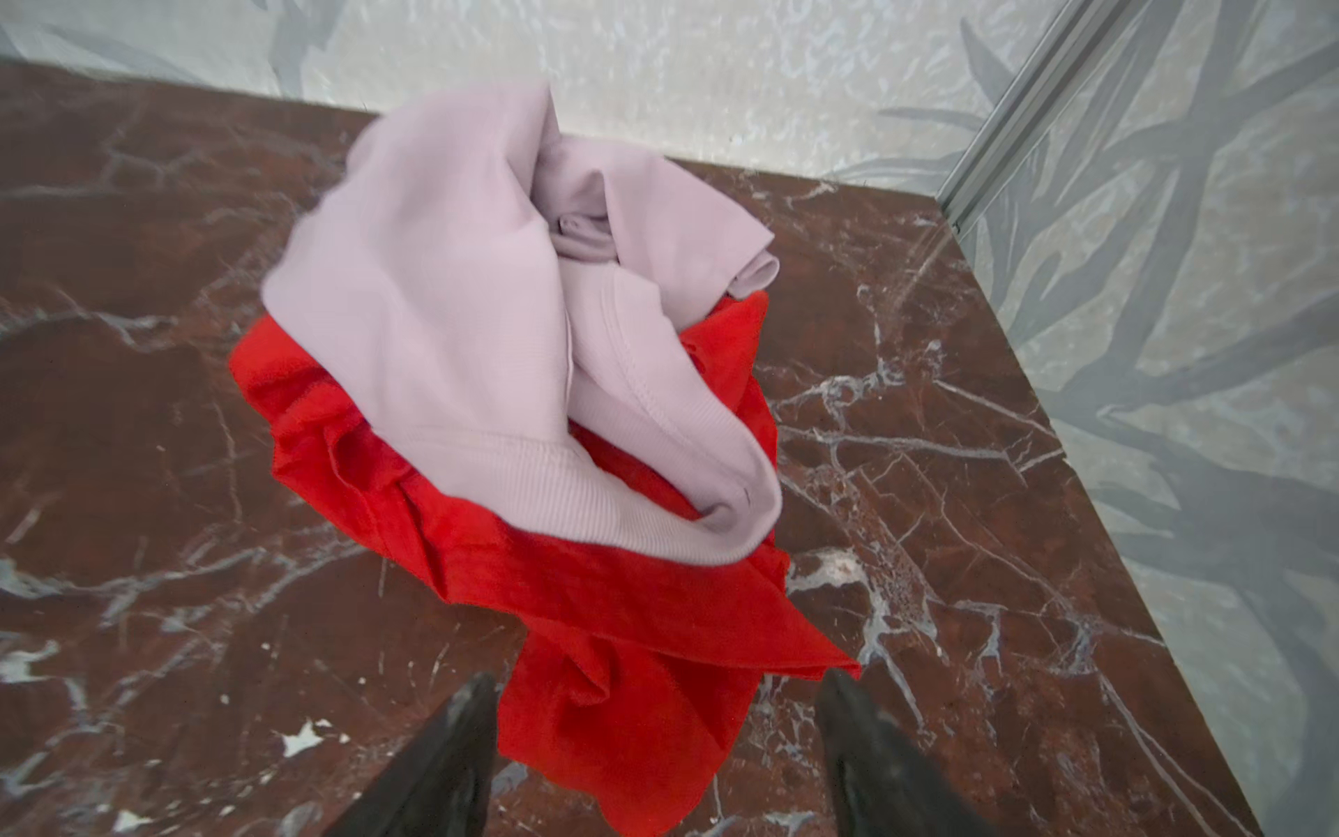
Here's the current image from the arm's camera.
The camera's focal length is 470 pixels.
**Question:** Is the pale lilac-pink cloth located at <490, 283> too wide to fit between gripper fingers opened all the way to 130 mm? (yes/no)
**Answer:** yes

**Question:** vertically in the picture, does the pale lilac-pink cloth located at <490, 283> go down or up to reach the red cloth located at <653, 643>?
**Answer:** down

